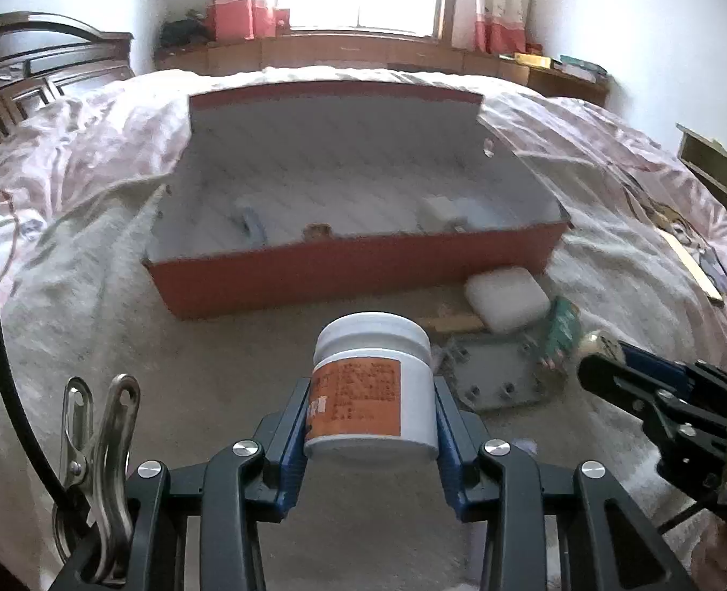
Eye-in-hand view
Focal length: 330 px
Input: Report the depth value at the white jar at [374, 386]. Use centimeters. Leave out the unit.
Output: 8.7
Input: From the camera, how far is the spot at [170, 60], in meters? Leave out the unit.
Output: 1.569
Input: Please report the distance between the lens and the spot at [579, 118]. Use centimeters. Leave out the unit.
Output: 54.3
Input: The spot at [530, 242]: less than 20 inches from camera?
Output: yep
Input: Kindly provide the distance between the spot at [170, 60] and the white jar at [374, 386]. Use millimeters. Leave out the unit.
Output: 2611
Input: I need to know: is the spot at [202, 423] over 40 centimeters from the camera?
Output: nope
